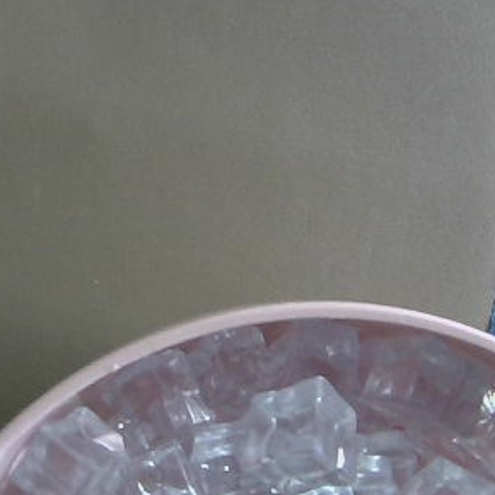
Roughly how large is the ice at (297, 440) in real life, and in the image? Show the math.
Physical size ≈ 2.9 cm
Opposite edges: (295, 385), (300, 491)
Size in the image = sqrt((300 - 295)^2 + (491 - 385)^2) = 106 px
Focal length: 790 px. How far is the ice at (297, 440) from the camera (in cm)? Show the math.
Distance from the camera = focal length * physical size / size in the image = 790 * 2.9 / 106 = 21.6 cm
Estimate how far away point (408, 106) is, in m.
0.275
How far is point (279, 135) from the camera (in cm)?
27.4
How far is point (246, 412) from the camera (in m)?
0.222
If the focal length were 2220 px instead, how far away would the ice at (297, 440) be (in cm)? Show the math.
Distance from the camera = focal length * physical size / size in the image = 2220 * 2.9 / 106 = 60.7 cm
